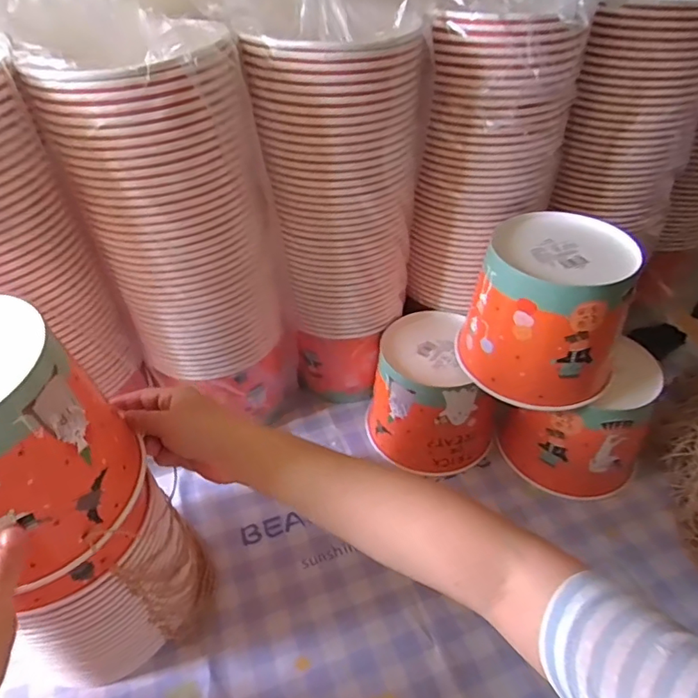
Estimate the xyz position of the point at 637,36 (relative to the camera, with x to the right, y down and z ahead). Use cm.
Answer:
(32.0, -34.6, 57.6)

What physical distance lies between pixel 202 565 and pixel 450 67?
53.4 cm

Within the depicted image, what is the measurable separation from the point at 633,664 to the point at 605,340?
283mm

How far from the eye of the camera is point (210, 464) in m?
0.387

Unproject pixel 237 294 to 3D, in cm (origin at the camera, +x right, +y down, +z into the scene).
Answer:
(-11.0, -5.4, 50.1)

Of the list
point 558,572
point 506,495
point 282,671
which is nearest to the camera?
point 558,572

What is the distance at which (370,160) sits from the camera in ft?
1.496

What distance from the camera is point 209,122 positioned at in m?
0.393

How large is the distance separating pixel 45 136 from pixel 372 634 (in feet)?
1.679

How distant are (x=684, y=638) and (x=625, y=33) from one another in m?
0.627

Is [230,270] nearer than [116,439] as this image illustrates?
No

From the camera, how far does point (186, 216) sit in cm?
43.2

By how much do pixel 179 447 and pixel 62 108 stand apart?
0.859 feet

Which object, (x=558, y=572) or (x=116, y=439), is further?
(x=116, y=439)

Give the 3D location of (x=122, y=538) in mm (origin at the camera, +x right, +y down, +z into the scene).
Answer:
(-165, 138, 364)

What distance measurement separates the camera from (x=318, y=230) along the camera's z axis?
0.501 meters

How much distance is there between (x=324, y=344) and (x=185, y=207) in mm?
243

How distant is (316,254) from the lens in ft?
1.720

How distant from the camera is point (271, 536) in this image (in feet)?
1.793

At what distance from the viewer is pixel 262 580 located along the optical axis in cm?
51.4

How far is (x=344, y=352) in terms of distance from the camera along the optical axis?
62.1 centimetres

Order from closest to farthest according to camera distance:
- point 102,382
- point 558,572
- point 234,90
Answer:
point 558,572, point 234,90, point 102,382

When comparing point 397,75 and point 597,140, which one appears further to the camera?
point 597,140
